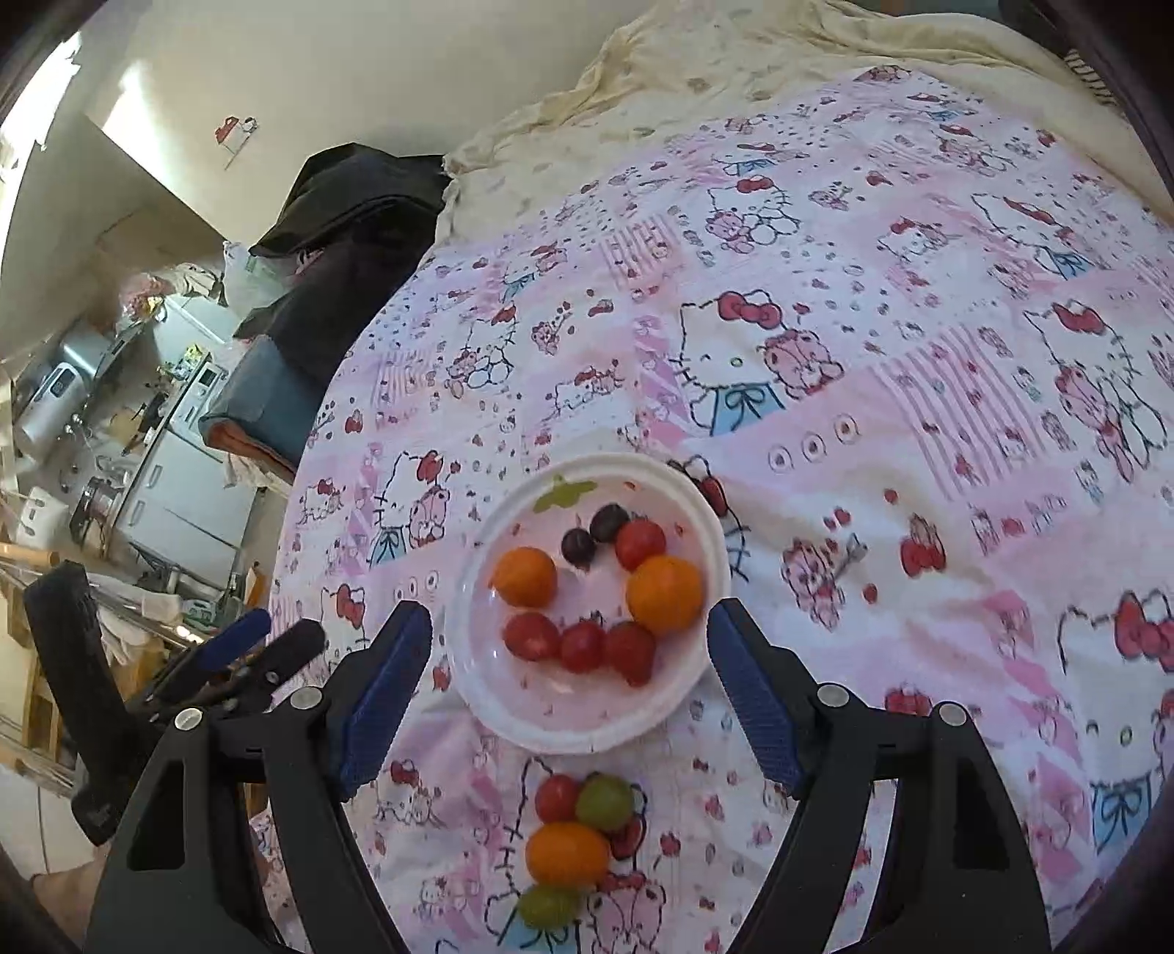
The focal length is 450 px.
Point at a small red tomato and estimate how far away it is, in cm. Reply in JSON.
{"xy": [637, 541], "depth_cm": 26.7}
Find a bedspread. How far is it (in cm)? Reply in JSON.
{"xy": [870, 303], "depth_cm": 24.5}
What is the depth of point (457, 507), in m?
0.37
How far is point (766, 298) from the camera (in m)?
0.30
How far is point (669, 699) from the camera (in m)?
0.21
